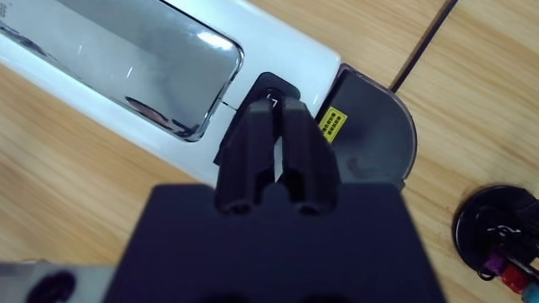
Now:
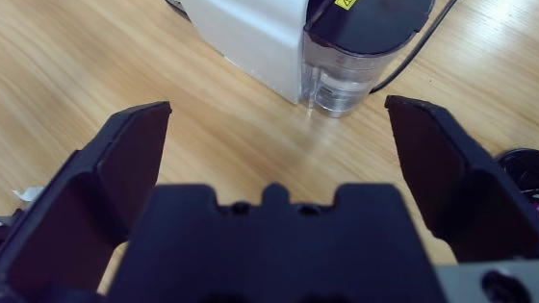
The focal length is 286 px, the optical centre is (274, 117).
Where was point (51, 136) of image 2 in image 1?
[20, 211]
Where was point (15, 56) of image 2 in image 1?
out of view
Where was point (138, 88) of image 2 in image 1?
[93, 152]
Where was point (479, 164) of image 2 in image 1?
on the gripper
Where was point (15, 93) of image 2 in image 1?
out of view
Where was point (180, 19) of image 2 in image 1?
hidden
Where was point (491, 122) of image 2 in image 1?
[471, 158]
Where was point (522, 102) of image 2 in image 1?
[506, 133]
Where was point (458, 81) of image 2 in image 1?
[442, 114]
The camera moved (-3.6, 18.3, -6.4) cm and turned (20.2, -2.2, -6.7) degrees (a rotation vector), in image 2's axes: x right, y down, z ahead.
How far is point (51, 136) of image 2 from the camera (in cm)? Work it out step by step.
In image 1: (20, 211)
Lens distortion: small
Corrected for the turn = (20, 211) rotated by (-20.2, 2.2, 6.7) degrees = (-21, 299)
Shift in y = 299 − 136 = 163 px
Pixels from centre = 299 − 117 = 182 px
Depth = (focal length × move down − pixels from centre × move ahead) / shift = (286 × 18.3 − 182 × (-6.4)) / 163 = (5233.8 − (-1164.8)) / 163 = 6398.6 / 163 = 39.3 cm
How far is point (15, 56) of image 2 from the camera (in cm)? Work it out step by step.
In image 1: out of view, so can't triangulate
Estimated depth ≈ 43.3 cm
